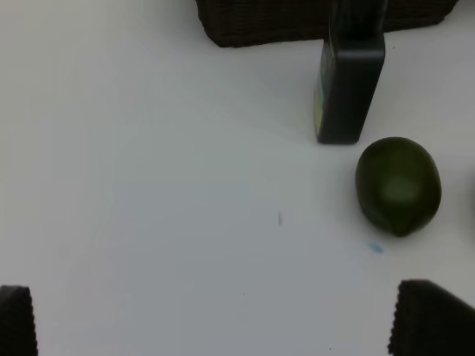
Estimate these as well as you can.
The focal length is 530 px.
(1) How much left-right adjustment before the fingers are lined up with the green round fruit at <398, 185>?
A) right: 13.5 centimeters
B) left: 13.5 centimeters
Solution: A)
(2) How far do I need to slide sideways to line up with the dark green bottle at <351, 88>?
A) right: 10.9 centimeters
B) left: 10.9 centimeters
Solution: A)
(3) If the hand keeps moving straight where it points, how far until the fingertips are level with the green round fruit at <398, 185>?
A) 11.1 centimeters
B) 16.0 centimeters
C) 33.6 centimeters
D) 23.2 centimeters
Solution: D)
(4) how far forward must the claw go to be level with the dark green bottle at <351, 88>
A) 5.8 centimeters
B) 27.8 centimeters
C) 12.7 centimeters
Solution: B)
